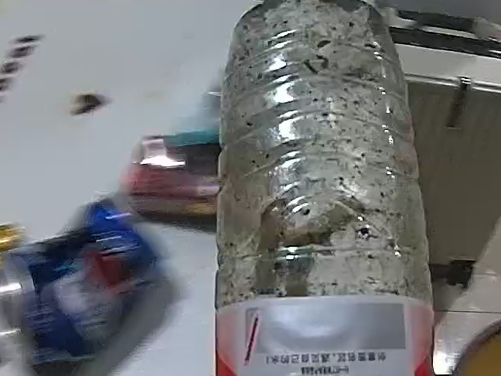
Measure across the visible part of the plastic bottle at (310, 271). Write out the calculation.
Actual size ≈ 5.2 cm
Endpoints: (217, 272), (427, 271)
Size in pixels = √((427 - 217)² + (272 - 271)²) = 210 px
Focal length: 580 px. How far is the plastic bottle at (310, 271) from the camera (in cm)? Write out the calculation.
Distance from the camera = focal length × actual size / size in pixels = 580 × 5.2 / 210 = 14.4 cm
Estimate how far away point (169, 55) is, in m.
0.49
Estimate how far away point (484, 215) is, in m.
1.12
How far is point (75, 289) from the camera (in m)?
0.30
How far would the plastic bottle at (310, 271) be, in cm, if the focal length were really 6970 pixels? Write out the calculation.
Distance from the camera = focal length × actual size / size in pixels = 6970 × 5.2 / 210 = 172.6 cm
